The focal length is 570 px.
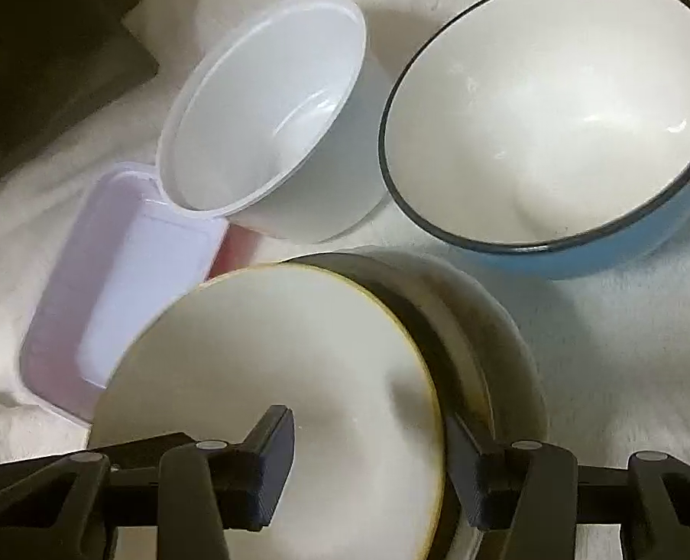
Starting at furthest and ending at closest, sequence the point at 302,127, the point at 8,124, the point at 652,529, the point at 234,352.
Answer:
1. the point at 8,124
2. the point at 302,127
3. the point at 234,352
4. the point at 652,529

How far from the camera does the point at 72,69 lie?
400mm

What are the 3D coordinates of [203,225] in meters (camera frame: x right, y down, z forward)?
(-0.097, -0.037, 0.382)

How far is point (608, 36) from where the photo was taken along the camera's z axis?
0.21 meters

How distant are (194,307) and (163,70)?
1.000ft

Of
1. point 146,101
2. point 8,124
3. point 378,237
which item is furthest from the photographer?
point 8,124

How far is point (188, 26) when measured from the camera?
0.41m

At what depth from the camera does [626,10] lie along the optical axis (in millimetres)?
196

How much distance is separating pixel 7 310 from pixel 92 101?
23.0cm

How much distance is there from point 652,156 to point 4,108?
53.4 cm

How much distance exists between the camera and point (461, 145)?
25.2 centimetres

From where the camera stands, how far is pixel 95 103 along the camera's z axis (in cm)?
43.2

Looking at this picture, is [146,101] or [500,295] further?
[146,101]

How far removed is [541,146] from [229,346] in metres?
0.18

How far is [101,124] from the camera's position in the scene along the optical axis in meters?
0.47

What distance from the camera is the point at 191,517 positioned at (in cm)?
7.0

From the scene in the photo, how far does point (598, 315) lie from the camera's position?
0.21m

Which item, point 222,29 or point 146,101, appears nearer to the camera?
point 222,29

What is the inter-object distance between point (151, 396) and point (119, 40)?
29.3 centimetres

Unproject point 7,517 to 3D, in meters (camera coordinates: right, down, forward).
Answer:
(-0.048, 0.033, 0.065)

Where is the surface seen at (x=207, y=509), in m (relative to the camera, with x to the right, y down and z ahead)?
(-0.019, 0.032, 0.073)

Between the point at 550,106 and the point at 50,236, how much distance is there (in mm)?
431
